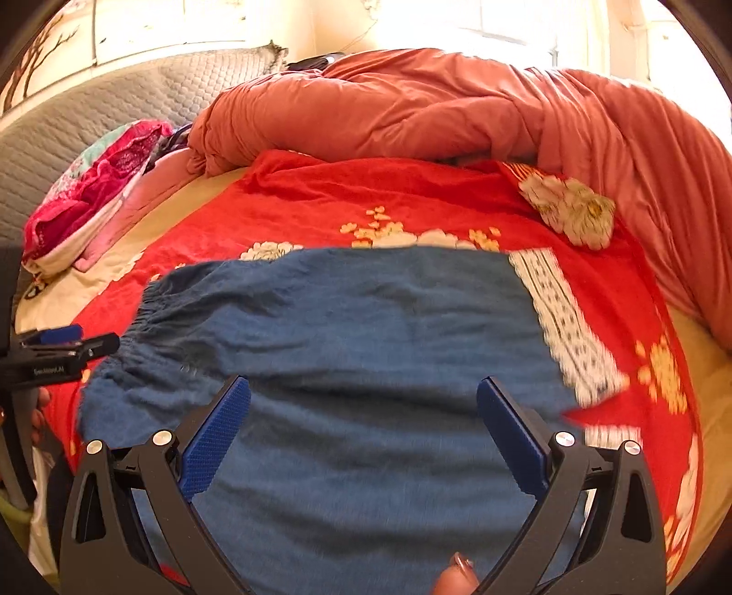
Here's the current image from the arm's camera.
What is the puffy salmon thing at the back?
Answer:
A bunched-up duvet
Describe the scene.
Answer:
A blue garment with patterned white trim lies spread on a red floral blanket on a bed. A puffy salmon duvet is bunched up behind it, with a grey quilted surface and a pile of fabric to the left. Dark gripper jaws with blue pads reach in from the bottom, and part of another gripper shows at the left.
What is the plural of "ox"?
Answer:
Oxen
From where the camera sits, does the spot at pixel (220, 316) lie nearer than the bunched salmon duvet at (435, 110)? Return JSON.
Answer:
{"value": true}
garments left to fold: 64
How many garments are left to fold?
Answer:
64 garments
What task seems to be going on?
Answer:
Someone seems to be spreading out or folding a blue garment on a bed using grippers.
